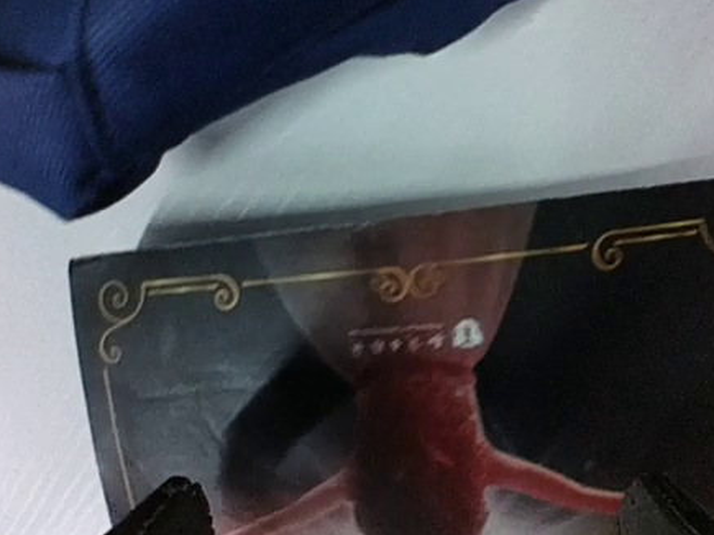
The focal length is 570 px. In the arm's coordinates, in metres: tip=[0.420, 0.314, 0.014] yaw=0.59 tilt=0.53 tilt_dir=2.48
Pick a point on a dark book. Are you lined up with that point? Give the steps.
Dark book: at (448, 389)
Going straight down, the gripper lands at: (437, 494)
Error right in the picture ≈ 0.002 m
Error up in the picture ≈ 0.021 m
Picture right, in the arm's axes = (cos(yaw), sin(yaw)) = (cos(0.59), sin(0.59)) = (0.831, 0.556)
Picture up, in the arm's axes = (-sin(yaw), cos(yaw)) = (-0.556, 0.831)
Move = error right × picture right + error up × picture up = 0.002 × (0.831, 0.556) + 0.021 × (-0.556, 0.831) = (-0.010, 0.019) m
New position = tip + move = (0.420, 0.314) + (-0.010, 0.019) = (0.410, 0.333) m
Distance to move = √((-0.010)² + 0.019²) = 0.021 m
Lined up (within 0.02 m)? 0.021 ≥ 0.02, so no
